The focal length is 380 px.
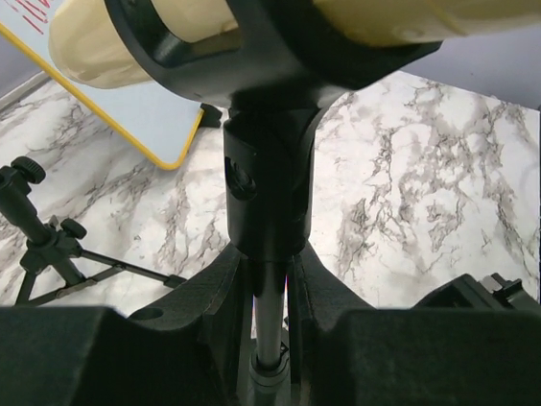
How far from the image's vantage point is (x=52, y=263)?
313mm

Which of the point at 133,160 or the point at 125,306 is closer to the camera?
the point at 125,306

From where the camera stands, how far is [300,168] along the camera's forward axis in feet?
0.301

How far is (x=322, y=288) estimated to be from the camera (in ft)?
0.296

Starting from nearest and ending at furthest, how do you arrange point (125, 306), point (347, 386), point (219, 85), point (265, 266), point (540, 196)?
point (347, 386)
point (219, 85)
point (265, 266)
point (125, 306)
point (540, 196)

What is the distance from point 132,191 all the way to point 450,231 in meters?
0.376

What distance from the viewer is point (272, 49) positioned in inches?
2.39

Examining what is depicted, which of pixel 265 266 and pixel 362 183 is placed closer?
pixel 265 266

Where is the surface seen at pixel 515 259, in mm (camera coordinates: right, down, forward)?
(276, 64, 408)

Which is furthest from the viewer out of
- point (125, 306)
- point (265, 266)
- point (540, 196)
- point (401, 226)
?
point (540, 196)

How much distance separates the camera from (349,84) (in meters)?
0.064

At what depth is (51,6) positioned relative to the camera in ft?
1.183

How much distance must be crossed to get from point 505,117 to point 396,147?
7.95 inches

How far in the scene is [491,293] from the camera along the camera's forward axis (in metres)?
0.174

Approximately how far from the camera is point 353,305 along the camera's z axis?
7.9 cm

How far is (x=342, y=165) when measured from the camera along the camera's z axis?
0.486 m

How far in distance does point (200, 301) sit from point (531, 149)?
592 mm

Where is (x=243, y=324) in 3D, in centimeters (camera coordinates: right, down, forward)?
(-0.7, 3.2, 10.0)

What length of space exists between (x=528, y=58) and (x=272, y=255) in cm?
64.0

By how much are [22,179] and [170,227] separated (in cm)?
17.4

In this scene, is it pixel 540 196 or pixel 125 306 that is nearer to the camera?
pixel 125 306

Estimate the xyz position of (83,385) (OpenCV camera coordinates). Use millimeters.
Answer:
(-15, 15, 32)

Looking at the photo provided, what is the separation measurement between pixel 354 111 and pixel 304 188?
0.488 metres
